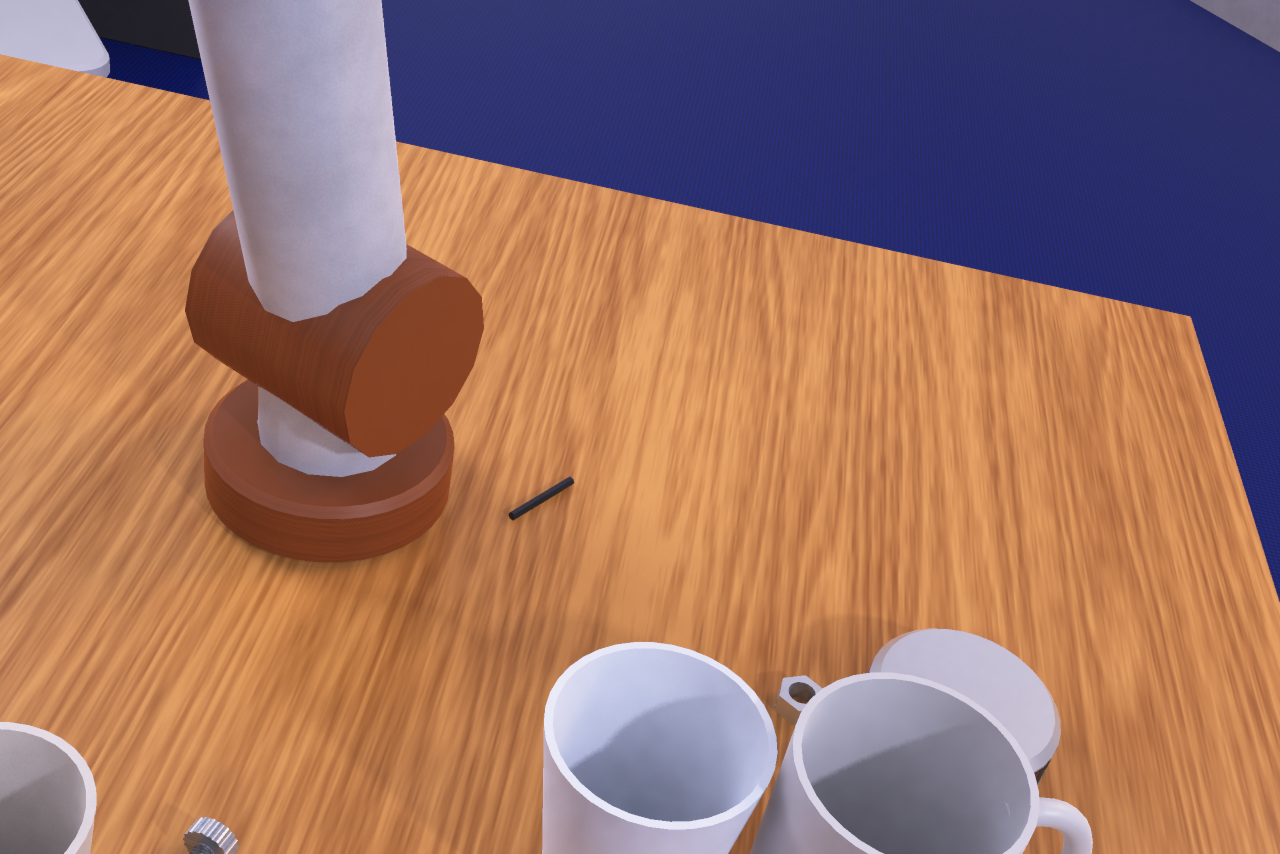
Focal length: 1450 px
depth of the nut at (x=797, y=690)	65.3 centimetres
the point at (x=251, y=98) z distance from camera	52.5 centimetres
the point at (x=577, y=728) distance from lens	52.9 centimetres
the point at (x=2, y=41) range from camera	182.5 centimetres
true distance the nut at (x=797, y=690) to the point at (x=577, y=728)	15.6 centimetres
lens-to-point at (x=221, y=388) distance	75.7 centimetres
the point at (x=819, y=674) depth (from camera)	66.9 centimetres
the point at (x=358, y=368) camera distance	59.7 centimetres
